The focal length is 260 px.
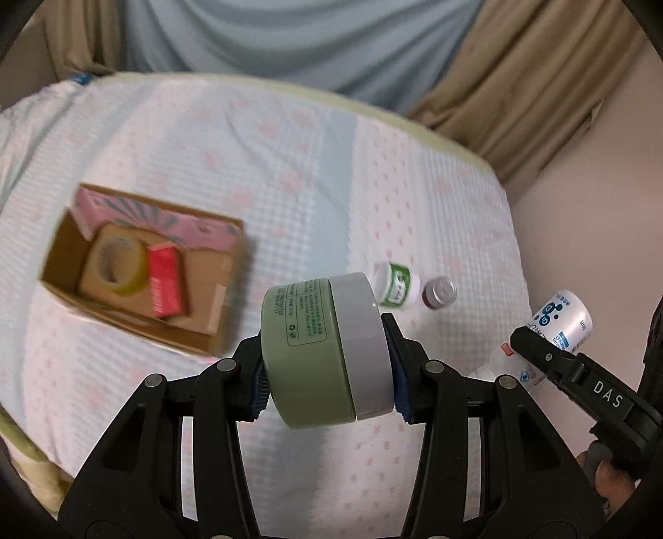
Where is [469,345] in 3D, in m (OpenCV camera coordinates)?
(0.256, 0.161, 0.401)

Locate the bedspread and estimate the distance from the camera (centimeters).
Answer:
(290, 166), 44.6 centimeters

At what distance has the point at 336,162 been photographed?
18.97 inches

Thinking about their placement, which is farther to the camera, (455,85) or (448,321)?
(455,85)

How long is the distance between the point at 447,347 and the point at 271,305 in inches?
15.37

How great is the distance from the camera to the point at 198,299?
1.070ft

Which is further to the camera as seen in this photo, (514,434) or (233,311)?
(233,311)

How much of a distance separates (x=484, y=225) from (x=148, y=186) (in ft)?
2.428

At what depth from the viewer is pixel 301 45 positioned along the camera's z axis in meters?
0.614

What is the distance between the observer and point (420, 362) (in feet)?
0.264

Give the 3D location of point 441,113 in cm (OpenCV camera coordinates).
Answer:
(34.7, -45.5, 65.2)

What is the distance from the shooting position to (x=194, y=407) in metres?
0.056

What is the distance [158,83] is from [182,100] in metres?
0.188

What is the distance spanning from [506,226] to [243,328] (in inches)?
27.26

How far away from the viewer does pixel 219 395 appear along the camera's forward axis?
0.062m

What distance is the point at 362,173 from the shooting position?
0.491m

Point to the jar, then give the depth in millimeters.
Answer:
(315,353), 84 millimeters

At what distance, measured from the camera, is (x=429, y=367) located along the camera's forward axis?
75 mm

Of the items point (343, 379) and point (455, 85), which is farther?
point (455, 85)
